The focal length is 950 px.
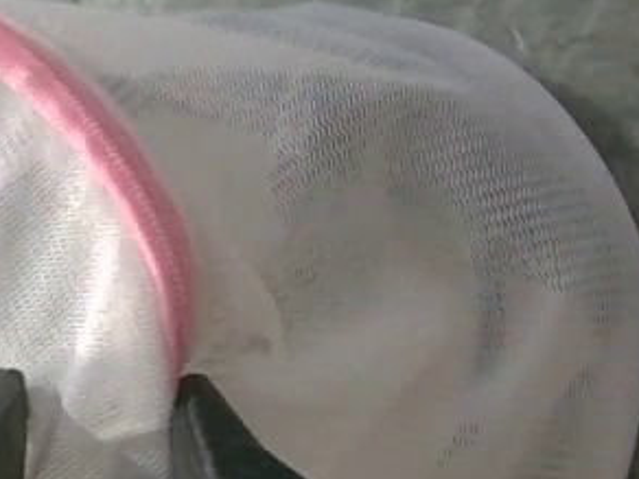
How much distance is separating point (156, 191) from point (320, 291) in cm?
3.9

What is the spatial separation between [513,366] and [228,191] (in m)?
0.066

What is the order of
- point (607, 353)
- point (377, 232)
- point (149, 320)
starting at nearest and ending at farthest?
point (149, 320)
point (377, 232)
point (607, 353)

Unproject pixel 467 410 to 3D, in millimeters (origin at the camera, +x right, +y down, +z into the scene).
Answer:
(25, 30, 175)

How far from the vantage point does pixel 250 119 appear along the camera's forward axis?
0.157 metres

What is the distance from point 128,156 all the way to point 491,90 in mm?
102

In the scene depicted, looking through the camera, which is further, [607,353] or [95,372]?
[607,353]

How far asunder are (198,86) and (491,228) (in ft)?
0.197

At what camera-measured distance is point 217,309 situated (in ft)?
0.457

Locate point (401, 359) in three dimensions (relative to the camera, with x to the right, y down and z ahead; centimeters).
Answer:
(1.3, 2.0, 16.4)

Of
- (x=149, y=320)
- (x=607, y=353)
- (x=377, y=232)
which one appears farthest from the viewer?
(x=607, y=353)

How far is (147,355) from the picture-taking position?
130mm

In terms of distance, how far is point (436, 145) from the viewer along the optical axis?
0.176 m

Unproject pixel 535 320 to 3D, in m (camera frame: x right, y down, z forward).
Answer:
(0.038, 0.015, 0.183)

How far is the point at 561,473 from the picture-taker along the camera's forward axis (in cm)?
19.2

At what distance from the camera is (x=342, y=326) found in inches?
6.27

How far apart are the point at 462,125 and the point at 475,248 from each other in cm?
2.2

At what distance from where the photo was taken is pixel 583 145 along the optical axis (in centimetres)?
21.1

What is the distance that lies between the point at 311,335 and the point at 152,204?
4.1 centimetres

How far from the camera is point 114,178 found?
129mm

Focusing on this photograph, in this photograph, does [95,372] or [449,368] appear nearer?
[95,372]

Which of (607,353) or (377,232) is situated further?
(607,353)

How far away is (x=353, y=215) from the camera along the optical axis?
163 mm
